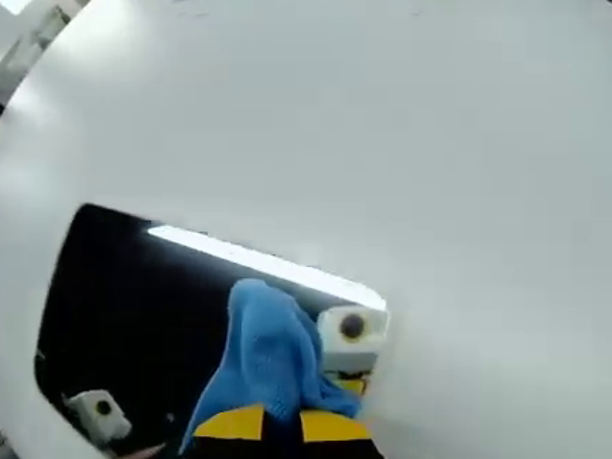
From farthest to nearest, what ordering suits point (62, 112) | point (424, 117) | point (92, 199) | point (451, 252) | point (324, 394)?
point (62, 112) > point (92, 199) > point (424, 117) > point (451, 252) > point (324, 394)

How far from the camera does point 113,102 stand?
0.735 ft

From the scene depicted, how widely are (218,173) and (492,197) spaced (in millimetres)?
159

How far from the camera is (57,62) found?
1.071 feet

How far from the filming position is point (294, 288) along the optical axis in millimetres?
138

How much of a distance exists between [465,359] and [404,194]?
8.9 centimetres

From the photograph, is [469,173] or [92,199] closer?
[469,173]

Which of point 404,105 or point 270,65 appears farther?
point 270,65

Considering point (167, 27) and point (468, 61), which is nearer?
point (468, 61)

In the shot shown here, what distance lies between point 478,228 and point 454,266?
0.026m

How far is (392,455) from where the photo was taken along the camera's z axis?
11.0cm

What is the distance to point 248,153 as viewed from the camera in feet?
0.568

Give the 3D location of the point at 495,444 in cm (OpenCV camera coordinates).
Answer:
(10.5, 10.4, 10.2)

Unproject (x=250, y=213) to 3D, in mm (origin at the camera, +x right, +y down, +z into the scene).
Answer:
(-30, -9, 160)

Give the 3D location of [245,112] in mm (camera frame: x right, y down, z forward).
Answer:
(-38, -79, 185)

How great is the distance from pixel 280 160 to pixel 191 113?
0.278 ft

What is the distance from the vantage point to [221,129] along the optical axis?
0.183 metres

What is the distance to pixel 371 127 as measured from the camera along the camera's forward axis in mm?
166

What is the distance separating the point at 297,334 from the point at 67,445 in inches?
8.67

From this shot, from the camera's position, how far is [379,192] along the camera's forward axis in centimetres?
15.3

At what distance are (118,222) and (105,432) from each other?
143 millimetres

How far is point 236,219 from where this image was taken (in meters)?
0.160

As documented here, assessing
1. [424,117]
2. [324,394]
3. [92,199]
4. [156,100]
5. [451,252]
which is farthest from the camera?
[156,100]
